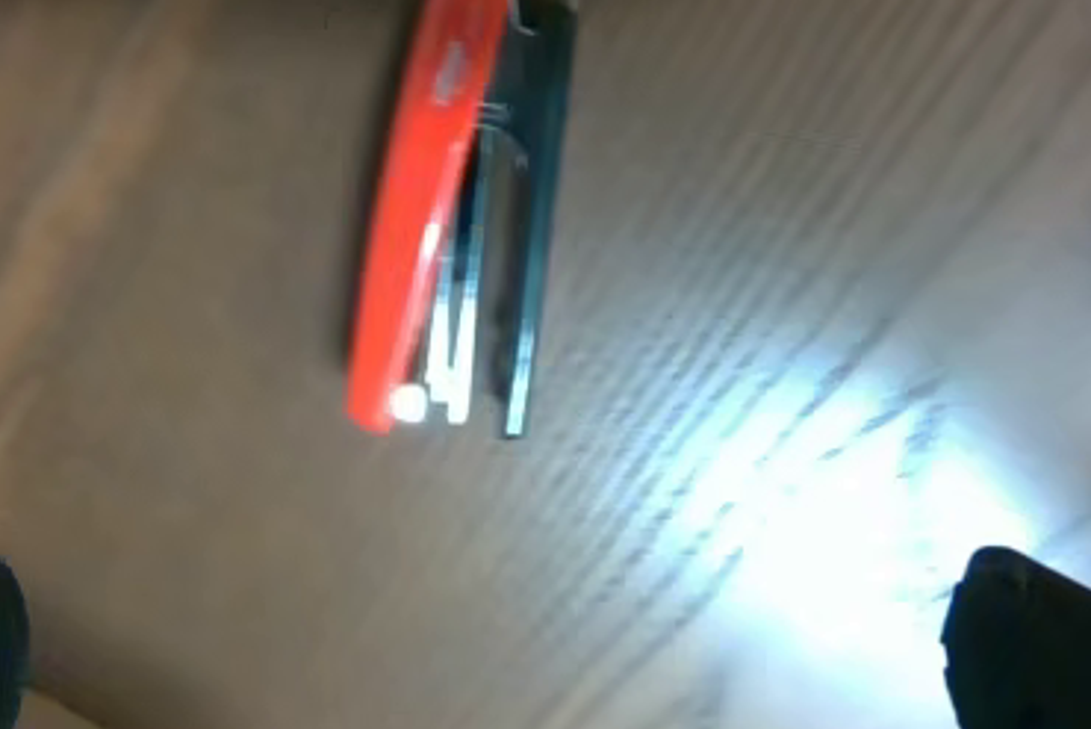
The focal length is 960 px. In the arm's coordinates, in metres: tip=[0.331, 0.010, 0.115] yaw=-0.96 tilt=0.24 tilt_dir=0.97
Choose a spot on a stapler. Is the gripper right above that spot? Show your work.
Stapler: at (493, 42)
Going straight down, the gripper lands at: (526, 324)
Offset right in the picture ~ -0.006 m
Offset up in the picture ~ 0.061 m
Picture right, in the arm's axes = (cos(yaw), sin(yaw)) = (cos(-0.96), sin(-0.96)) = (0.574, -0.819)
Picture up, in the arm's axes = (-sin(yaw), cos(yaw)) = (0.819, 0.574)
Move = offset right * picture right + offset up * picture up = -0.006 * (0.574, -0.819) + 0.061 * (0.819, 0.574) = (0.047, 0.040) m
Goal = tip + move = (0.331, 0.010) + (0.047, 0.040) = (0.378, 0.050) m
Distance to move = sqrt(0.047**2 + 0.040**2) = 0.062 m
Lined up (within 0.02 m)? 0.062 >= 0.02, so no
